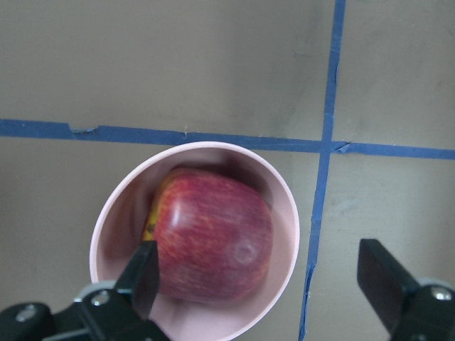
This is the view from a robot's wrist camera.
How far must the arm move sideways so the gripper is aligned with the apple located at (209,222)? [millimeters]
25 left
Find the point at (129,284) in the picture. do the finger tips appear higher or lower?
higher
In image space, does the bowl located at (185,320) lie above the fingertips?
no
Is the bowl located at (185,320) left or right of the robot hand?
left
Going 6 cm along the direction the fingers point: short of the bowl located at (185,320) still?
no
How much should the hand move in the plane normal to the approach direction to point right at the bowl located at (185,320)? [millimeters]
41 left; 61 down
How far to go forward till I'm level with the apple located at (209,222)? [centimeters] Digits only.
1.8
